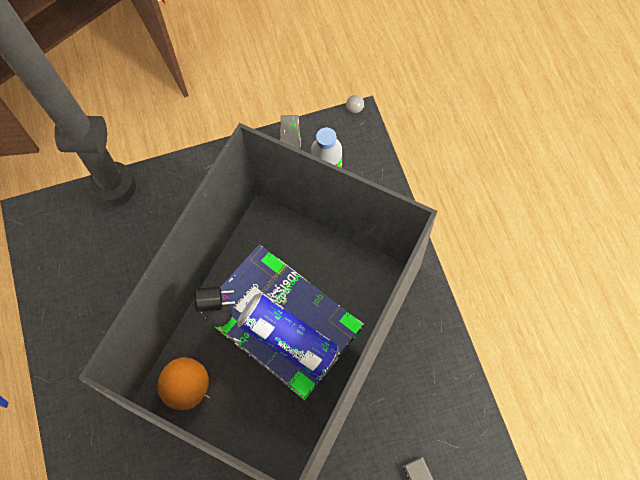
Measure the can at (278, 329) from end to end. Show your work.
Actual size: about 13.8 cm
Edges: (245, 307), (332, 365)
Size in pixels = sqrt((332 - 245)^2 + (365 - 307)^2) = 105 px
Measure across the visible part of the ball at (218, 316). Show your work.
Actual size: about 3.4 cm
Edges: (208, 321), (231, 312)
Size in pixels = sqrt((231 - 208)^2 + (321 - 312)^2) = 25 px
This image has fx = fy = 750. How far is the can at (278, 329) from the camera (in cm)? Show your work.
Depth = focal length * actual size / size in pixels = 750 * 13.8 / 105 = 98.6 cm
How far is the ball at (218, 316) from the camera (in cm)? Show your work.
Depth = focal length * actual size / size in pixels = 750 * 3.4 / 25 = 102.0 cm
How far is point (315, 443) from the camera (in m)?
1.088
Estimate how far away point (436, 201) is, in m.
2.117
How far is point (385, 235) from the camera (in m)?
1.127
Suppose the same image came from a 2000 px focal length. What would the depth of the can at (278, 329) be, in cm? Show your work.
Depth = focal length * actual size / size in pixels = 2000 * 13.8 / 105 = 262.9 cm
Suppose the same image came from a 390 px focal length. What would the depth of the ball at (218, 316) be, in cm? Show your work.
Depth = focal length * actual size / size in pixels = 390 * 3.4 / 25 = 53.0 cm
